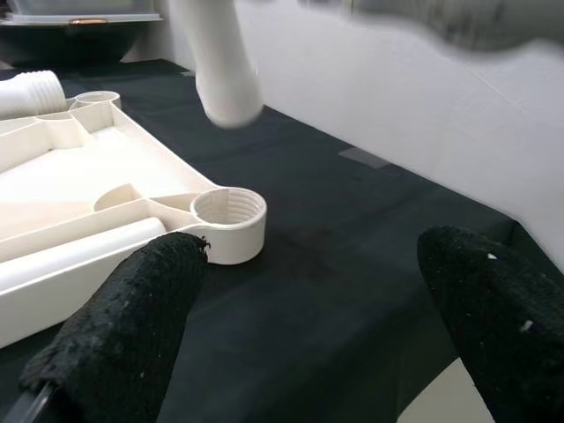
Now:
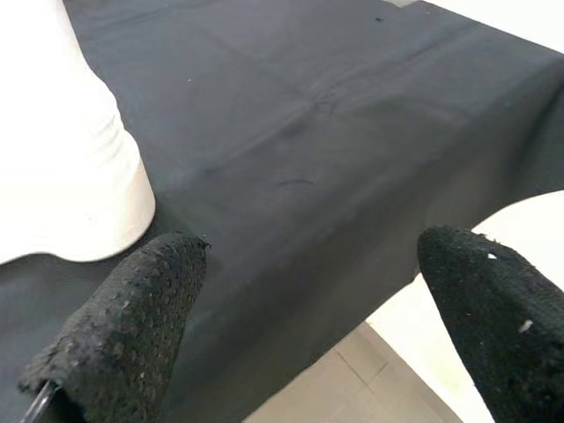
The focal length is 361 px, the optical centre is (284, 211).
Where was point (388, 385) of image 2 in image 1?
out of view
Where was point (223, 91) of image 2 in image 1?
hidden
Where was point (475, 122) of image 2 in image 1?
hidden
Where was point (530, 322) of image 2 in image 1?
on the gripper
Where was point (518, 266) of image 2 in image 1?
on the gripper
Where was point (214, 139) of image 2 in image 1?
hidden
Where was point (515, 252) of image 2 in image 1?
on the gripper
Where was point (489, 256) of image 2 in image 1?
on the gripper
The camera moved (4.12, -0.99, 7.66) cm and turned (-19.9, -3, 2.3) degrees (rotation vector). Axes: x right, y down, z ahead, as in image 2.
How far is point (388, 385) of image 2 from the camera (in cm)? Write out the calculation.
Same point in image 1: out of view, so can't triangulate
Depth: about 76.8 cm
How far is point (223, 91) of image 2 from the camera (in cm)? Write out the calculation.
Same point in image 1: hidden, so can't triangulate
Depth: about 31.9 cm
